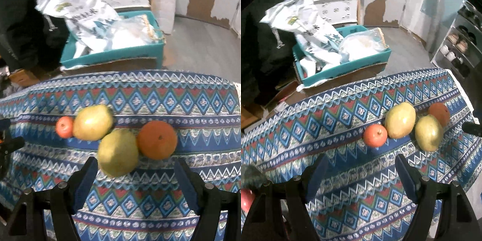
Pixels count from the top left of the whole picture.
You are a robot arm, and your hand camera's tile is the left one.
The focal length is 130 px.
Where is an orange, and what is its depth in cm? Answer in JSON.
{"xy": [157, 140], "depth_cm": 19.2}
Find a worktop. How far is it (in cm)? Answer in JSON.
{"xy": [141, 201], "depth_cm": 21.3}
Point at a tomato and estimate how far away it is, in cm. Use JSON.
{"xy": [64, 126], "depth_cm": 22.5}
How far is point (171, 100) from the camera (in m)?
0.26
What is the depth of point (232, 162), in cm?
19.9
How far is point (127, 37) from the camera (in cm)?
35.5
